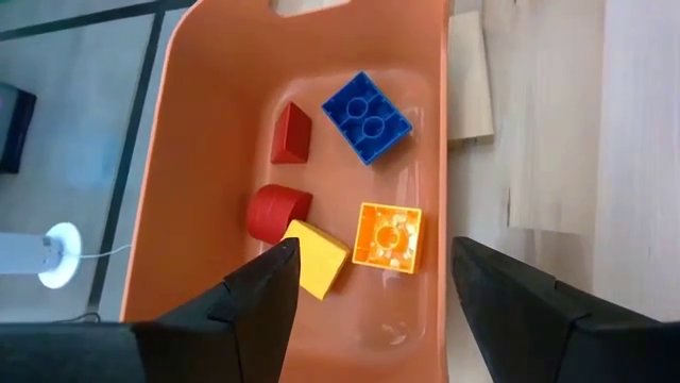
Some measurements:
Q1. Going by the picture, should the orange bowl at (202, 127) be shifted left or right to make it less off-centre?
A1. Right.

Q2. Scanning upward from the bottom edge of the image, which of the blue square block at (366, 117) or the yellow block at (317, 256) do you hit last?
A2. The blue square block.

